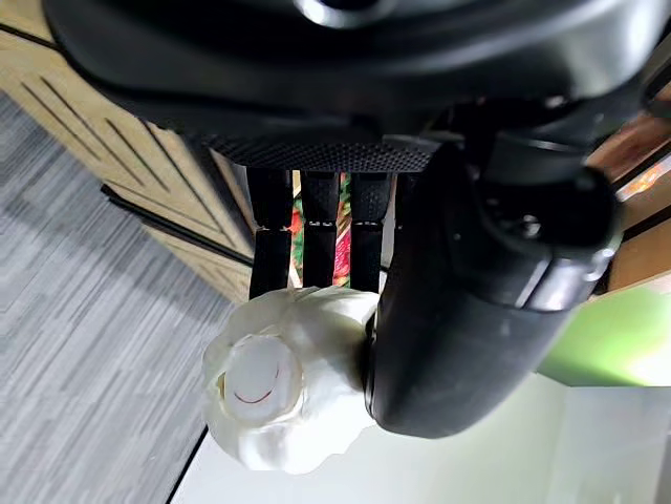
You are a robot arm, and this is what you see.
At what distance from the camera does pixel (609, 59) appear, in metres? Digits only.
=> 0.042
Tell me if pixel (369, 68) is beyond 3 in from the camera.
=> Nope.
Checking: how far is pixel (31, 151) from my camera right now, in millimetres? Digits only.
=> 750
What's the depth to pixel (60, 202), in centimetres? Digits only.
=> 84.6
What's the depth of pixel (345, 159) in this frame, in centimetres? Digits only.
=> 8.7
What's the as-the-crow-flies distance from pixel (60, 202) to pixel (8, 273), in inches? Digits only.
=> 8.5
